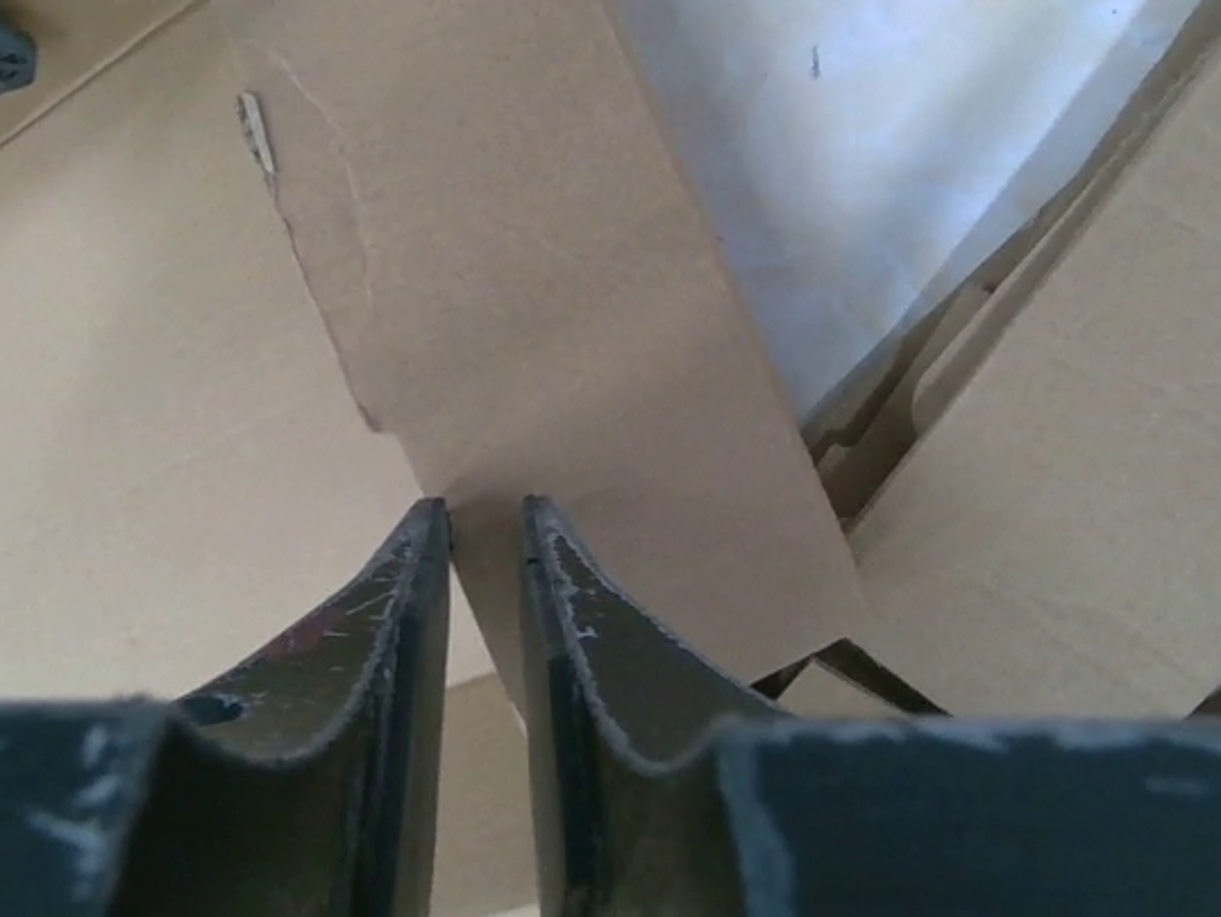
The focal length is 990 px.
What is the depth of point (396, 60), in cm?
14.4
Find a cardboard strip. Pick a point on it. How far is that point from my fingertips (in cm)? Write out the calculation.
Where the fingertips would meet: pixel (485, 514), depth ≈ 14.9 cm
Cardboard strip: pixel (507, 246), depth ≈ 14.7 cm
Forward = object depth − fingertip depth = 14.7 − 14.9 = -0.2 cm
Right of the fingertips ≈ 0.3 cm
Down from the fingertips ≈ -4.0 cm
Distance = √(forward² + right² + down²) = √((-0.2)² + 0.3² + (-4.0)²) = 4.0 cm
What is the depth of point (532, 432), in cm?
15.0
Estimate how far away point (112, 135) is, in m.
0.252
